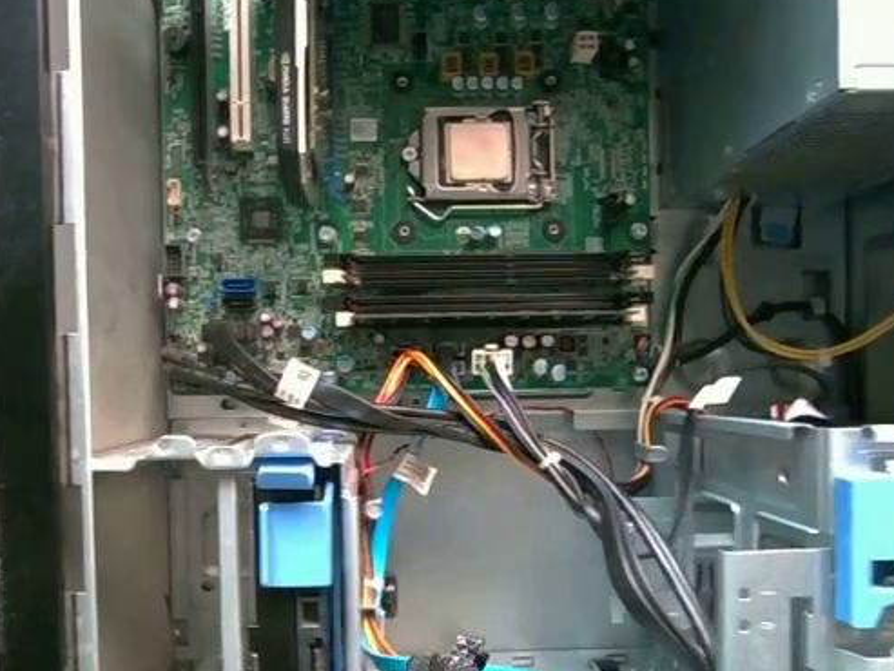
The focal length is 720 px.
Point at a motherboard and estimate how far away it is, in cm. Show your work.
Location: (405, 140)
Edge pixels: (165, 177), (648, 177)
Apparent span = 648 - 165 = 483 px
Physical span ≈ 24.2 cm
Depth = focal length · physical span / apparent span = 720 · 24.2 / 483 = 36.1 cm
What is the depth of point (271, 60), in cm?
34.7
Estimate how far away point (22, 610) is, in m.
0.20
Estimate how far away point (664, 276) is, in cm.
37.0
